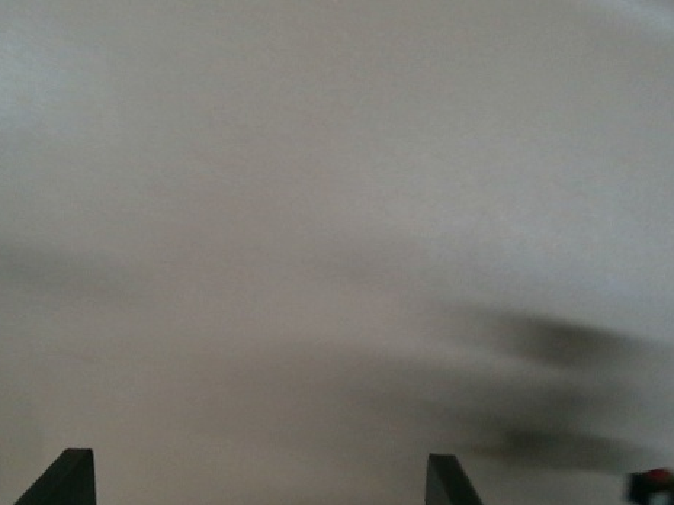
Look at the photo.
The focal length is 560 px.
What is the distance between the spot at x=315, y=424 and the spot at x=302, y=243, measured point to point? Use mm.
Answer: 138
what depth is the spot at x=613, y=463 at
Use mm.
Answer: 467
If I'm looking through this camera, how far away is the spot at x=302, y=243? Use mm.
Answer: 400
